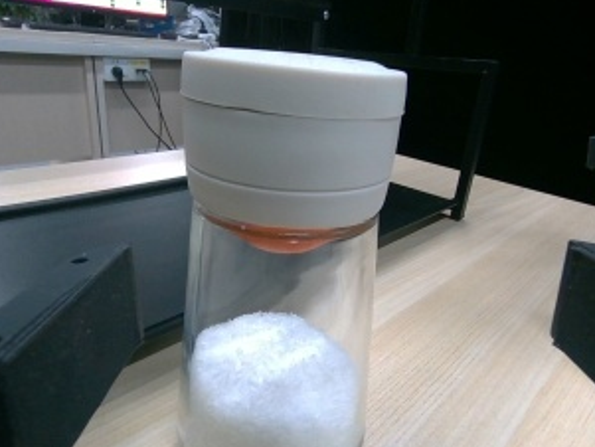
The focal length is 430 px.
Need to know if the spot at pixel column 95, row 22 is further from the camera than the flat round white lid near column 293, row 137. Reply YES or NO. YES
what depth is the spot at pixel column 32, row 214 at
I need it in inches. about 13.1 in
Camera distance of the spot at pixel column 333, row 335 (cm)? about 11.3 cm
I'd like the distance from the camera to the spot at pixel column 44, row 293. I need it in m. about 0.069 m
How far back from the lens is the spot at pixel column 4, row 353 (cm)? about 5.5 cm
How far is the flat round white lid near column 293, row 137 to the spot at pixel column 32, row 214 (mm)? about 313 mm
